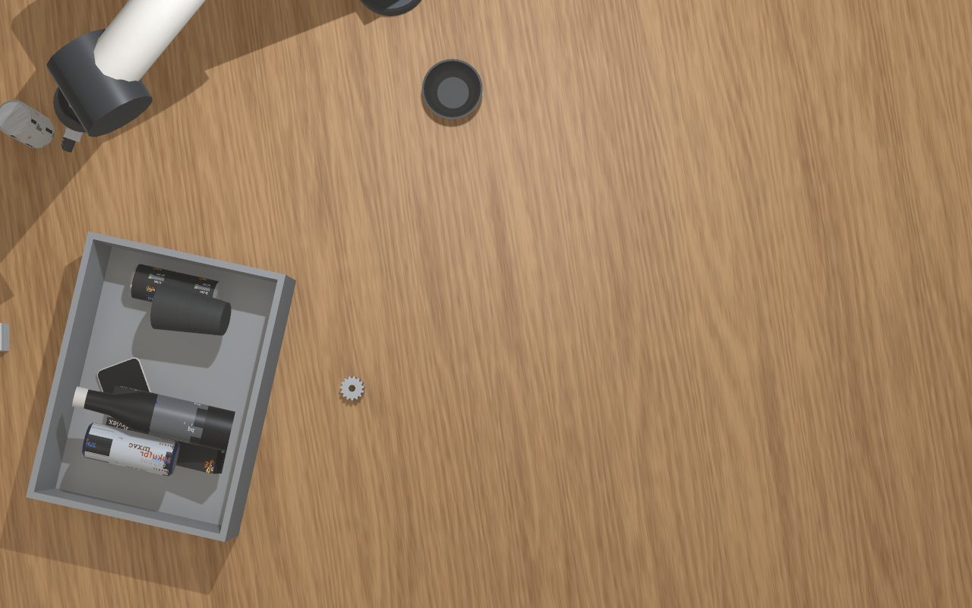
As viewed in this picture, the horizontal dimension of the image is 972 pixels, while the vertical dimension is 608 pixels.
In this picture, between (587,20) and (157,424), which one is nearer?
(157,424)

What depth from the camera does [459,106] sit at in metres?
2.634

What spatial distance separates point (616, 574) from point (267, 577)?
1.743ft

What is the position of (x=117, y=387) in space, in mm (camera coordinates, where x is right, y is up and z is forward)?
(-557, -126, 2573)

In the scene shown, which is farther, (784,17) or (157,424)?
(784,17)

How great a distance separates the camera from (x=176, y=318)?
2.509 m

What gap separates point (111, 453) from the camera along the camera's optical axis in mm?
2488

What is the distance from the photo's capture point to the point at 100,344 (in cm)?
262.3

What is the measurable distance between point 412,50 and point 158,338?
59.4cm

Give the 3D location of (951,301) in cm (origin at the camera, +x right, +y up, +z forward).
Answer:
(71.3, 0.4, 260.5)

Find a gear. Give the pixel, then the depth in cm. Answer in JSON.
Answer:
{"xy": [348, 384], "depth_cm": 259.5}

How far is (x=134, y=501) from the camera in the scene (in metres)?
2.607

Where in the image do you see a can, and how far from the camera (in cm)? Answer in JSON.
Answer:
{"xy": [130, 449], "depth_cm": 248.8}

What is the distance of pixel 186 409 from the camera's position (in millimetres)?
2482

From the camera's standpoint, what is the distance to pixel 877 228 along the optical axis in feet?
8.576

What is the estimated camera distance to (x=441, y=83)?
2.636m

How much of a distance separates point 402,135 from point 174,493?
65.2 centimetres

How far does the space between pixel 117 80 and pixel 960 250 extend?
1.310 metres
